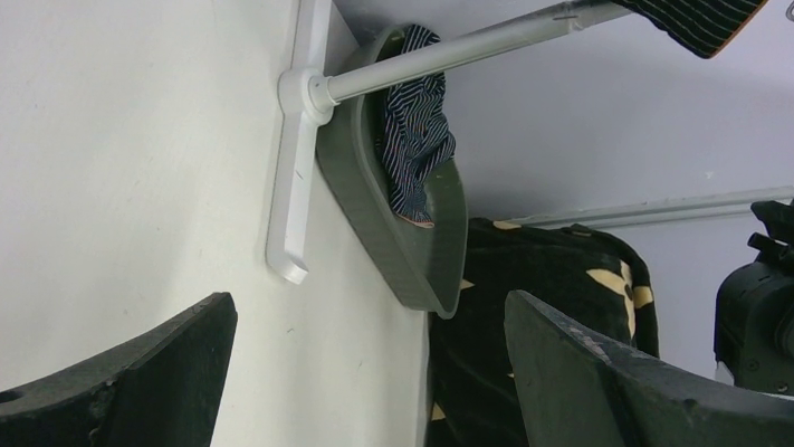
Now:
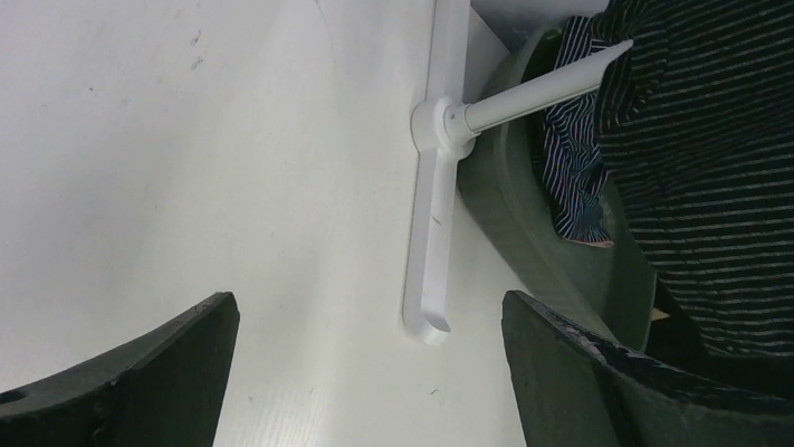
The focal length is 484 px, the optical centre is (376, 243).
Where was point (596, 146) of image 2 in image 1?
[425, 139]
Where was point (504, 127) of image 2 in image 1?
[359, 105]
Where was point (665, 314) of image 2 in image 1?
[471, 284]
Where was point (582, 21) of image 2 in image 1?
[421, 29]
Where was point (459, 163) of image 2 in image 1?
[319, 128]
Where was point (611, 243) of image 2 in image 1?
[432, 224]
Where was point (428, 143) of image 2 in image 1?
[293, 107]
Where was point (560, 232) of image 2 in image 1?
[394, 208]
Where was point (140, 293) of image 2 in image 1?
[17, 189]
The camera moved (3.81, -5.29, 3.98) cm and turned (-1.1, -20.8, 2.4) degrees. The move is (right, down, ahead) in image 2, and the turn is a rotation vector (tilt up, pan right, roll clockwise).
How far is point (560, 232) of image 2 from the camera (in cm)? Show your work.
Same point in image 1: (394, 208)
Lens distortion: small
With the camera's turn undone = (394, 208) rotated by (1.1, 20.8, -2.4) degrees = (579, 190)
Shift in y = 190 − 232 = -42 px
Pixels from centre = 190 − 243 = -53 px
Depth = (focal length × move down − pixels from centre × move ahead) / shift = (484 × (-5.29) − (-53) × 3.98) / (-42) = (-2560.36 − (-210.94)) / (-42) = -2349.42 / (-42) = 55.9 cm
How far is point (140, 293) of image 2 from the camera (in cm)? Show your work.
Same point in image 1: (17, 189)
Lens distortion: small
With the camera's turn undone = (17, 189) rotated by (1.1, 20.8, -2.4) degrees = (237, 199)
Shift in x = 237 − 140 = 97 px
Pixels from centre = 237 − 376 = -139 px
Depth = (focal length × move right − pixels from centre × move ahead) / shift = (484 × 3.81 − (-139) × 3.98) / 97 = (1844.04 − (-553.22)) / 97 = 2397.26 / 97 = 24.7 cm
